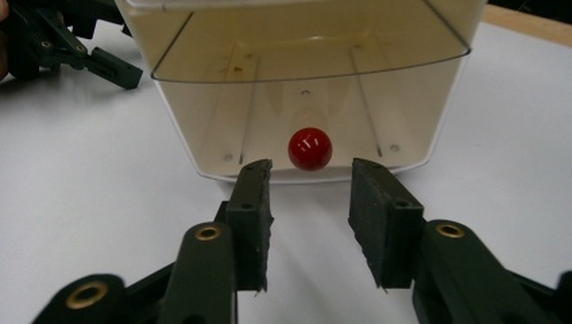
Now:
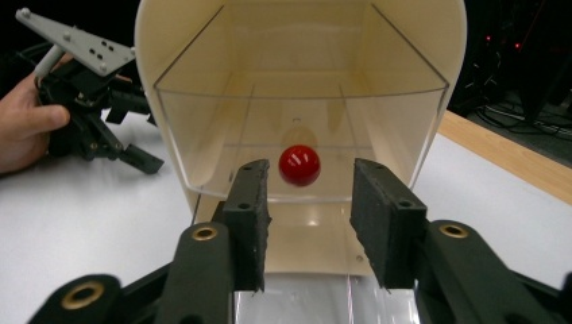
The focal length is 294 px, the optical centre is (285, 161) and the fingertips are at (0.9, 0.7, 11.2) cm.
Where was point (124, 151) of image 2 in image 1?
[90, 56]
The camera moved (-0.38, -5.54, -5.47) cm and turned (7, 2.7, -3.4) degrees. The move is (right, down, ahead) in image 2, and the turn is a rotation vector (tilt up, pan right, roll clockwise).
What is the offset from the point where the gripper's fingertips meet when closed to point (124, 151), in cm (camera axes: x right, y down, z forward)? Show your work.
Match in image 1: (90, 56)
Lens distortion: small
Corrected for the turn = (90, 56) rotated by (-7, -2.7, 3.4) degrees = (83, 81)
Shift in y = 81 - 151 = -70 px
Pixels from centre = 81 - 161 = -80 px
Depth = (focal length * move down - pixels from centre * move ahead) / shift = (294 * (-5.54) - (-80) * (-5.47)) / (-70) = (-1628.76 - 437.6) / (-70) = -2066.36 / (-70) = 29.5 cm
Right of the camera = (x - centre x) * depth / focal length = (124 - 285) * 29.5 / 294 = -16.2 cm
Down from the camera = (y - centre y) * depth / focal length = (151 - 161) * 29.5 / 294 = -1.0 cm
Offset = (right, down, depth) - fingertips = (-16.2, -1.0, 29.5) - (0.9, 0.7, 11.2) = (-17.1, -1.7, 18.3) cm
Between the fingers? no
